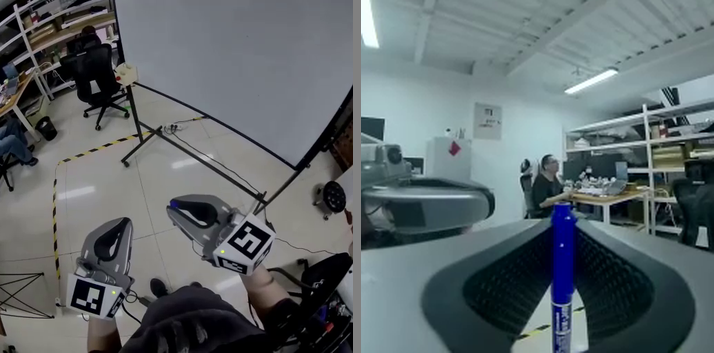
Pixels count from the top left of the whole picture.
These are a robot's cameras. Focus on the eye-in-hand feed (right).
At what distance from the camera does point x=565, y=159 appear?
a. 29 feet b. 13 feet c. 6 feet d. 63 feet
b

please estimate depth for point x=663, y=198
a. 5 feet b. 8 feet
b

Which is the more distant of point x=504, y=15 and point x=656, y=112?
a. point x=656, y=112 b. point x=504, y=15
a

How far does point x=437, y=155 lie from the point of view of this shot?
a. 17 feet b. 8 feet
b

Can you see whether point x=658, y=198 or point x=682, y=95 is farther from the camera?
a. point x=658, y=198 b. point x=682, y=95
b

